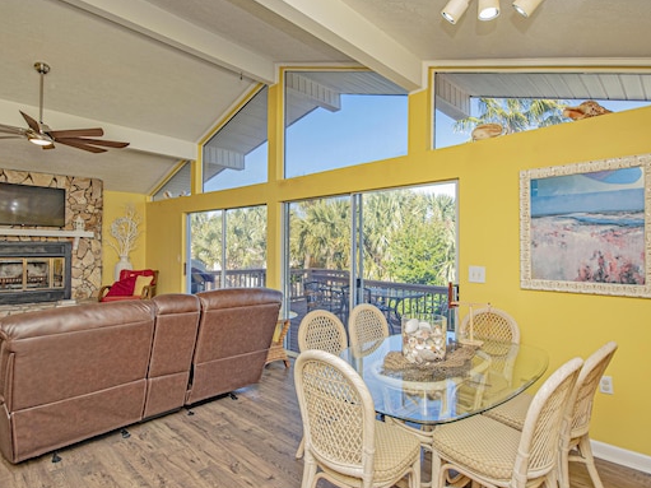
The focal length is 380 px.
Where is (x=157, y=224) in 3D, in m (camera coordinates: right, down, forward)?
(-3.29, -0.38, 7.28)

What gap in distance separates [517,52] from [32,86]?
5.40m

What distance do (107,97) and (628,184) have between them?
577cm

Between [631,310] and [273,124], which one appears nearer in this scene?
[631,310]

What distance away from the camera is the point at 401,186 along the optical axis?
3772mm

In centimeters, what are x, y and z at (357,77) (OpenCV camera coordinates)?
(36, -191, 433)

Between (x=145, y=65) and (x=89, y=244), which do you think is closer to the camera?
(x=145, y=65)

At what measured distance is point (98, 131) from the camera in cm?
392

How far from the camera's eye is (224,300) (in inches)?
117

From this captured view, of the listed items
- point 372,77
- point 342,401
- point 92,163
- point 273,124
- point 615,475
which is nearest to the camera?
point 342,401

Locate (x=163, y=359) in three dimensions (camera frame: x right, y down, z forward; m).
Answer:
(-1.19, 0.85, 2.74)

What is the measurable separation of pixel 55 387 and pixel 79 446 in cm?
60

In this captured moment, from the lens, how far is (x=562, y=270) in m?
2.76

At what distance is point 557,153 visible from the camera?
2785 mm

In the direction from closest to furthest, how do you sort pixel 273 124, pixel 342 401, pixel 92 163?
pixel 342 401, pixel 273 124, pixel 92 163

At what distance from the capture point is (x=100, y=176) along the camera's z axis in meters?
6.81

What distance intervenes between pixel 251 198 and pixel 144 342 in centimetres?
309

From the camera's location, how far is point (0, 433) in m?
2.30

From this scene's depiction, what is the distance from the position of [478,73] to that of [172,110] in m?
4.33

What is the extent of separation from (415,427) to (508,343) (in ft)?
3.15

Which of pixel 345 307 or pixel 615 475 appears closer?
pixel 615 475

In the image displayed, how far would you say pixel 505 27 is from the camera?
268 cm

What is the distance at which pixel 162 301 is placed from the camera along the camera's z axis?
265 cm
